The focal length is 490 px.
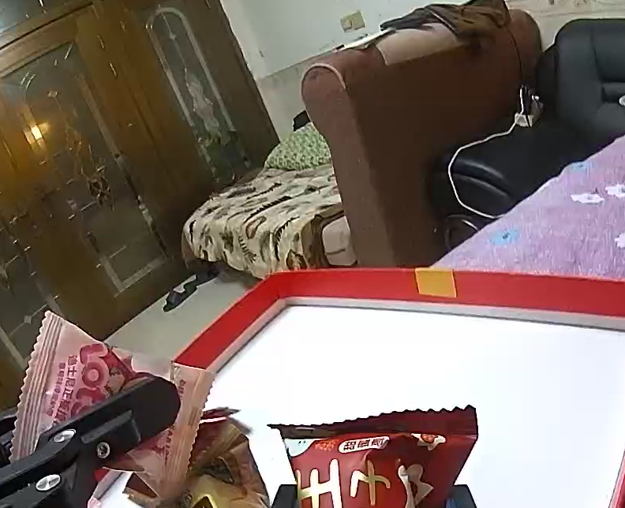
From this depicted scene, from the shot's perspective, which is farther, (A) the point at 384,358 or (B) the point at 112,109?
(B) the point at 112,109

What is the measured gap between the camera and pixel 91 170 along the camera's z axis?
107.35 inches

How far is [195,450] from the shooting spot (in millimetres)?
169

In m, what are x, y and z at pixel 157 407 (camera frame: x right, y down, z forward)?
(-0.054, 0.049, 0.154)

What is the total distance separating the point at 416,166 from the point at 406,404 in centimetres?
122.9

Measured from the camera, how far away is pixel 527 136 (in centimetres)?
132.9

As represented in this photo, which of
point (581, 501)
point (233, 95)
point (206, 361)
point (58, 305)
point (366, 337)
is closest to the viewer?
point (581, 501)

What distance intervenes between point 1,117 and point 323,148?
6.225ft

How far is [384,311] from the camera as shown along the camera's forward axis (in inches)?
11.73

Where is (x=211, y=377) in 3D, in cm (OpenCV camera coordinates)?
(-3.9, 4.6, 17.9)

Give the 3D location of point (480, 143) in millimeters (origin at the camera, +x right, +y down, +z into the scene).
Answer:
(474, -343, 1347)

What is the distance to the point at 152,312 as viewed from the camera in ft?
9.19

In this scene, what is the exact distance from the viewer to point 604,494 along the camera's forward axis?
133 millimetres

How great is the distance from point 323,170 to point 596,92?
4.356 ft

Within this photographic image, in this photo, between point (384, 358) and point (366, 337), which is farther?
point (366, 337)

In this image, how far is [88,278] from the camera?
276.6 centimetres

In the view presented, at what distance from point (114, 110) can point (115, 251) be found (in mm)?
882

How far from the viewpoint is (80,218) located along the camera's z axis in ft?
8.92

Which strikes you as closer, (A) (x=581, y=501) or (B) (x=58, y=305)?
(A) (x=581, y=501)

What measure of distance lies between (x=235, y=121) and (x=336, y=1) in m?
1.14

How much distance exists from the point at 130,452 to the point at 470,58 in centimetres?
151.7

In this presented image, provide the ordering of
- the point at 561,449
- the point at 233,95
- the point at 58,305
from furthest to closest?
1. the point at 233,95
2. the point at 58,305
3. the point at 561,449

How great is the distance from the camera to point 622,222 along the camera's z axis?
30.5 cm
